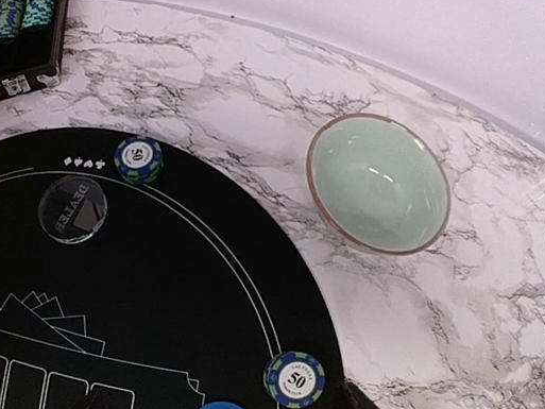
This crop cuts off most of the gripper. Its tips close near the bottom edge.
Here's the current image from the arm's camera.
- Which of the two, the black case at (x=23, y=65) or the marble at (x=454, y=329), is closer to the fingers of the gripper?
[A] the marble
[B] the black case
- [A]
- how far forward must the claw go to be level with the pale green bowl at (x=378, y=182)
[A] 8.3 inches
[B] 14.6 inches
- [A]
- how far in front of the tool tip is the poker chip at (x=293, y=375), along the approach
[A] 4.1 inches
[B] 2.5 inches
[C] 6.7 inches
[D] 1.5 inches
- [A]
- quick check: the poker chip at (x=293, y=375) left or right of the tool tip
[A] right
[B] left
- [A]
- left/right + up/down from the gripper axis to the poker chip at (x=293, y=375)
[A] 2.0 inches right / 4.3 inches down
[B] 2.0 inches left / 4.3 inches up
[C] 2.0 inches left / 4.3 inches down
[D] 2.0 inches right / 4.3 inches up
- [A]
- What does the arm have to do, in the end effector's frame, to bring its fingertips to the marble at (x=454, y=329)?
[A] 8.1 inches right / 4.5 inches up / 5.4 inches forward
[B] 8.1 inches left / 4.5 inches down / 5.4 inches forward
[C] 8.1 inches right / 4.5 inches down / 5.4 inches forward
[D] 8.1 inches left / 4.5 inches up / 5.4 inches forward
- [C]
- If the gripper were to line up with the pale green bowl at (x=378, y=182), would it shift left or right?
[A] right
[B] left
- [A]
